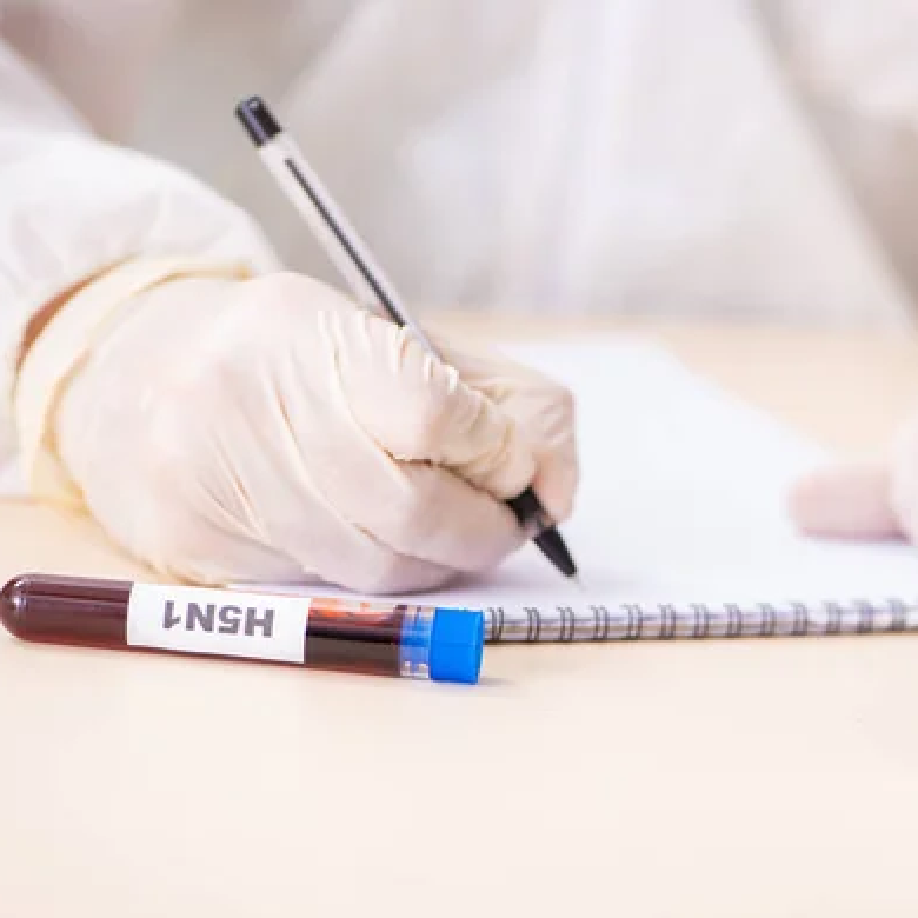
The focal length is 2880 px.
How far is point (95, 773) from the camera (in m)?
0.629
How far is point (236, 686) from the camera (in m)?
0.676
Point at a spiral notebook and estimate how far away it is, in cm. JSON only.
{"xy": [690, 521], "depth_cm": 82.5}
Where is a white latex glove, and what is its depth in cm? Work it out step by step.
Position in the image: (290, 436)
Edge pixels: (22, 380), (573, 483)
Size in the image = sqrt((573 - 22)**2 + (483 - 380)**2) = 561 px
Actual size ~ 14.1 cm
Distance from the camera = focal length * actual size / size in the image = 2880 * 14.1 / 561 = 72.4 cm
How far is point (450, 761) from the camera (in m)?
0.642
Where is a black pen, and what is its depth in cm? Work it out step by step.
Position in the image: (370, 281)
Edge pixels: (243, 102), (573, 577)
Size in the image = sqrt((573 - 243)**2 + (577 - 102)**2) = 578 px
Actual size ~ 15.1 cm
Distance from the camera = focal length * actual size / size in the image = 2880 * 15.1 / 578 = 75.2 cm
